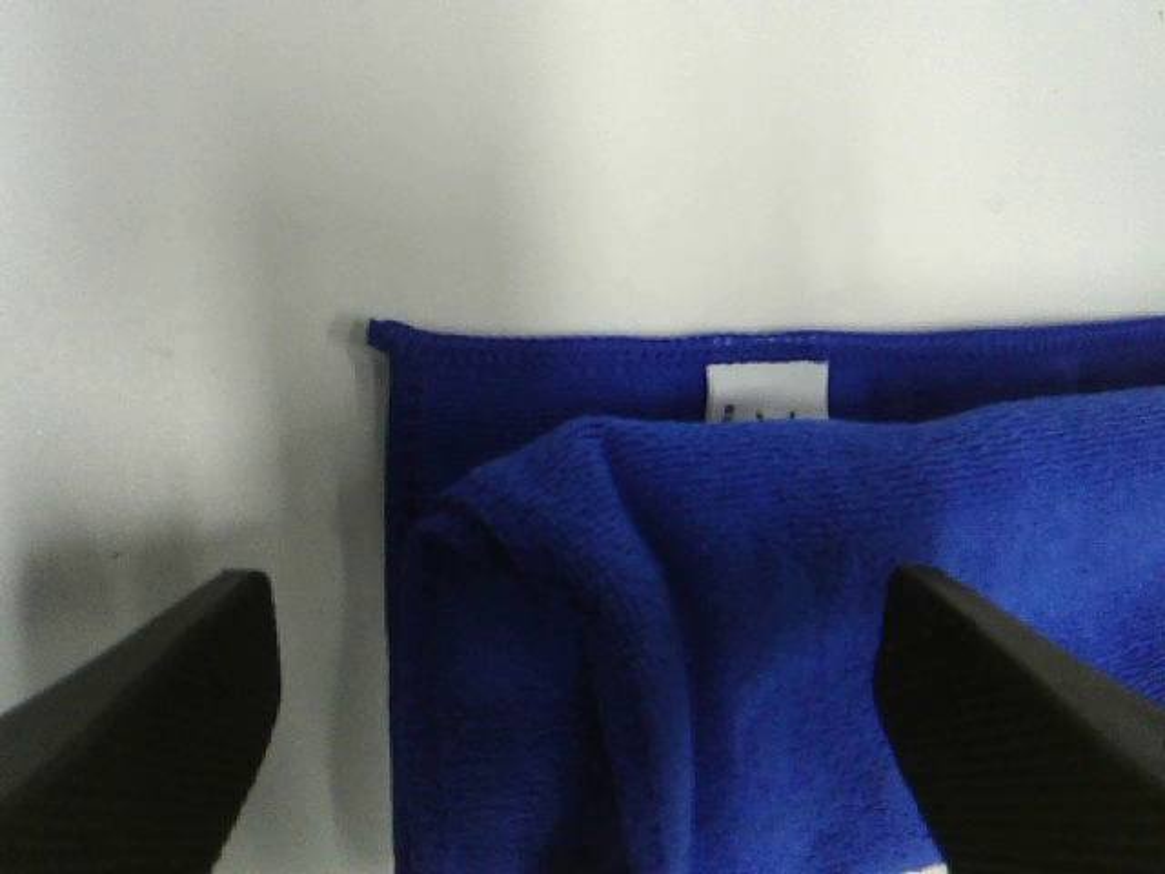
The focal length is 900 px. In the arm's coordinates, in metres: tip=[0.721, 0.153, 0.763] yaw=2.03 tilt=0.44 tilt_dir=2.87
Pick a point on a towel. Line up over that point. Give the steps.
Towel: pixel (730, 599)
Spot straight below the gripper: (569, 625)
Gap right in the image ≈ 0.024 m
Gap up in the image ≈ 0.003 m
Image right, in the arm's axes = (cos(yaw), sin(yaw)) = (cos(2.03), sin(2.03)) = (-0.443, 0.896)
Image up, in the arm's axes = (-sin(yaw), cos(yaw)) = (-0.896, -0.443)
Move = gap right * image right + gap up * image up = 0.024 * (-0.443, 0.896) + 0.003 * (-0.896, -0.443) = (-0.013, 0.020) m
Target = tip + move = (0.721, 0.153) + (-0.013, 0.020) = (0.708, 0.173) m
Length of the move = sqrt((-0.013)^2 + 0.020^2) = 0.024 m
Lined up to begin with (within 0.02 m)? 0.024 >= 0.02, so no
